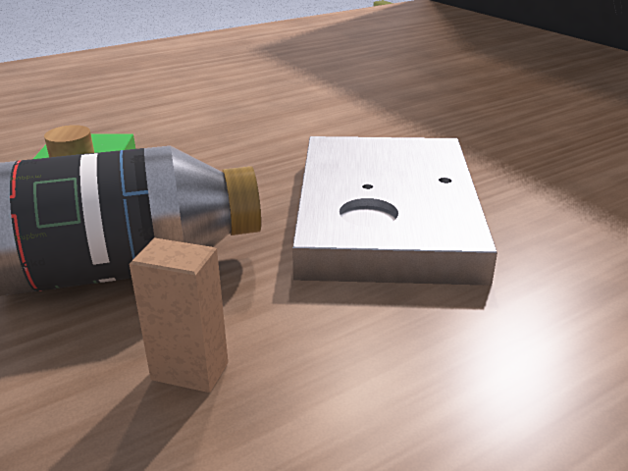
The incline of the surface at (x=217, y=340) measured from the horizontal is 90 degrees.
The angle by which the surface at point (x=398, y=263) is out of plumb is 0 degrees.
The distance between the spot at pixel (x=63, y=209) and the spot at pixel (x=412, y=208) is 15.4 cm.
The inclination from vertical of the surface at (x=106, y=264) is 16 degrees.
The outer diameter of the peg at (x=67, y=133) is 2.4 cm.
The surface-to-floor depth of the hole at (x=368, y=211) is 0.4 cm.
